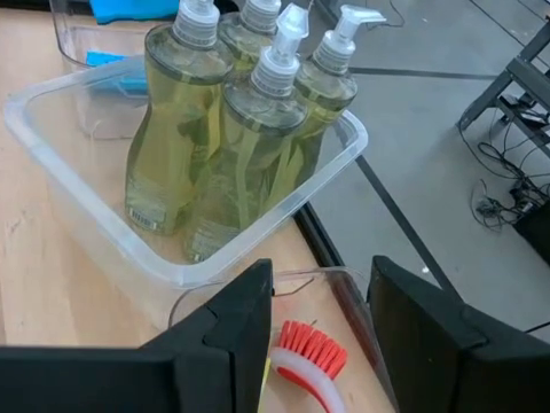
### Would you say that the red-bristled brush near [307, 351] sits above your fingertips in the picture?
no

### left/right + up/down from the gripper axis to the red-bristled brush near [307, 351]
right by 0.012 m, down by 0.177 m

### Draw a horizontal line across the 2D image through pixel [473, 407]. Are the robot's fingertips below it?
no

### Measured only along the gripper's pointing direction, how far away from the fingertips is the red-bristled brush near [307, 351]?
0.165 m

